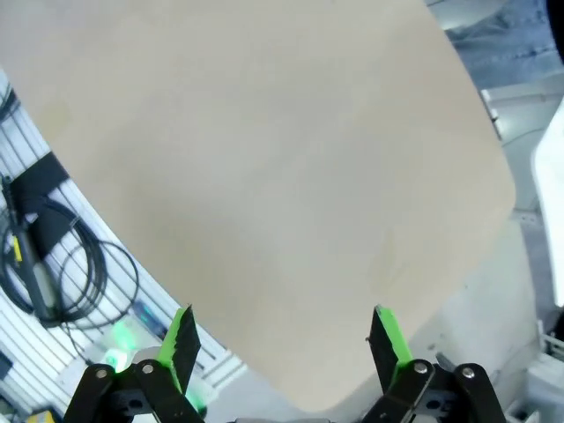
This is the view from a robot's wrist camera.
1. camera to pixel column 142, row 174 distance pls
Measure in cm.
34.0 cm
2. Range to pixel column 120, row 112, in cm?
32.1 cm
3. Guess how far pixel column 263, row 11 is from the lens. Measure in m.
0.349 m
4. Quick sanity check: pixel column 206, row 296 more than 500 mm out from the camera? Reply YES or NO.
NO
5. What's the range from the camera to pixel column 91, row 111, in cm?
30.9 cm
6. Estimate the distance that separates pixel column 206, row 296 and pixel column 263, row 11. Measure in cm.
37.2 cm
